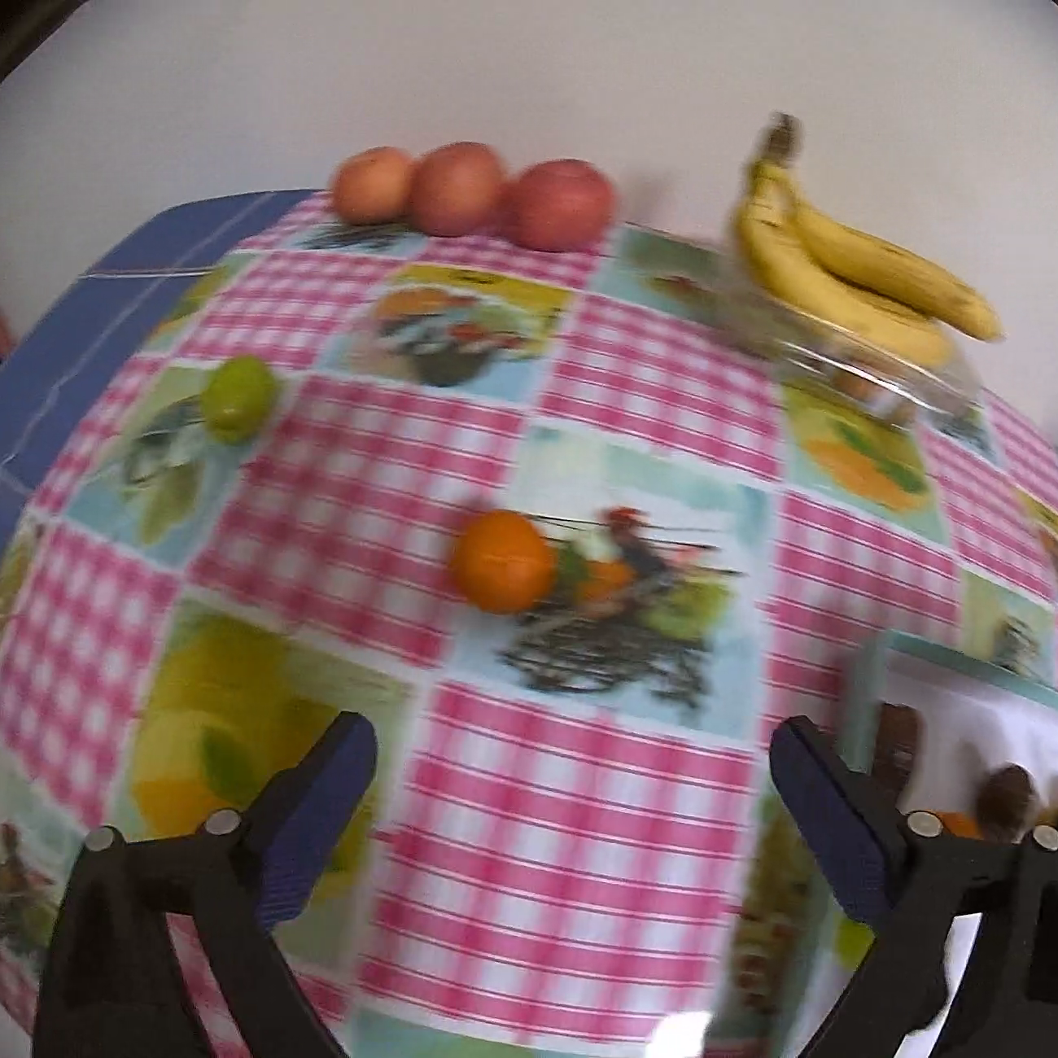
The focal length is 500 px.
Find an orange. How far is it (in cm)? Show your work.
Location: (503, 563)
Edges: (468, 524), (534, 603)
Apparent size = √((534 - 468)² + (603 - 524)²) = 103 px
Real size ≈ 3.6 cm
Distance from the camera = focal length · real size / apparent size = 500 · 3.6 / 103 = 17.5 cm
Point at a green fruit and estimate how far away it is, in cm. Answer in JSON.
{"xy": [236, 402], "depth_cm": 18.1}
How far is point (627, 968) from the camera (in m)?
0.14
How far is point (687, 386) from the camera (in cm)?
25.0
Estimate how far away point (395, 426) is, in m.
0.22
